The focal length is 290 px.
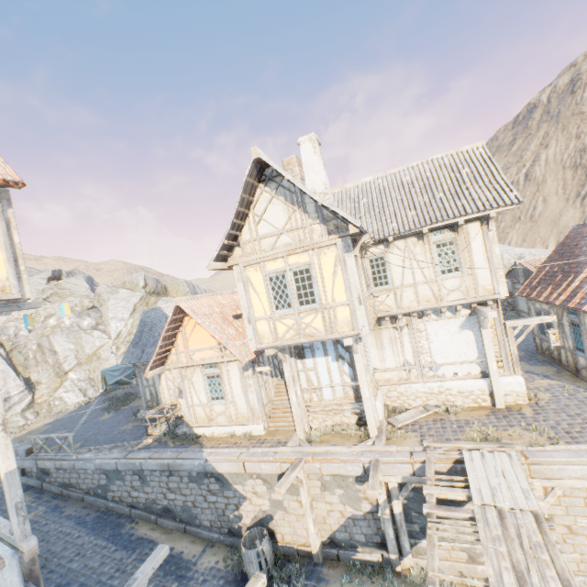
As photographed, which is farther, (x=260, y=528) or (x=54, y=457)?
(x=54, y=457)

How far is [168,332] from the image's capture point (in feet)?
41.5

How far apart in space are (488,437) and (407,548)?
415cm

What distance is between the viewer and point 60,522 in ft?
41.0

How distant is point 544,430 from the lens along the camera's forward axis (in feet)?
29.1

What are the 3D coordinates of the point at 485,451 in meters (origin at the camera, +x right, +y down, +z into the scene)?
(5.32, 4.38, 8.13)

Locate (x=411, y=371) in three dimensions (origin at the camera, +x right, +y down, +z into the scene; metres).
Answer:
(4.85, 3.19, 12.07)

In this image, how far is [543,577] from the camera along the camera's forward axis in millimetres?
4871

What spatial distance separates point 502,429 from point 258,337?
332 inches

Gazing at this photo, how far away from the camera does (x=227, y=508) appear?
11.1 meters

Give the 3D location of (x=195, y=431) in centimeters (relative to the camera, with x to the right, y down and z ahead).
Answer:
(-450, 636, 1353)

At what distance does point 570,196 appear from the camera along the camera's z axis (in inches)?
1845

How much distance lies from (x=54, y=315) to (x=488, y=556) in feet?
151

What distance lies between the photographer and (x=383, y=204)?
12.0m

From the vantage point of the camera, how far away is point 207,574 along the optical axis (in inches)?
394

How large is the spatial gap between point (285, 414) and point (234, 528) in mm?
4443

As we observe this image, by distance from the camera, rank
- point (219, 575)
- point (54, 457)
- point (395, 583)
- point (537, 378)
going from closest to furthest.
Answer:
point (395, 583)
point (219, 575)
point (537, 378)
point (54, 457)

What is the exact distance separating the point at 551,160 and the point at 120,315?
7746cm

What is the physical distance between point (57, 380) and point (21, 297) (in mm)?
34920

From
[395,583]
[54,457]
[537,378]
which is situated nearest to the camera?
[395,583]

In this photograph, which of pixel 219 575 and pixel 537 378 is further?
pixel 537 378

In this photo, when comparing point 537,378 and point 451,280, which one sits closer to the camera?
point 451,280

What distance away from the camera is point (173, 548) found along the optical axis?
36.5 ft
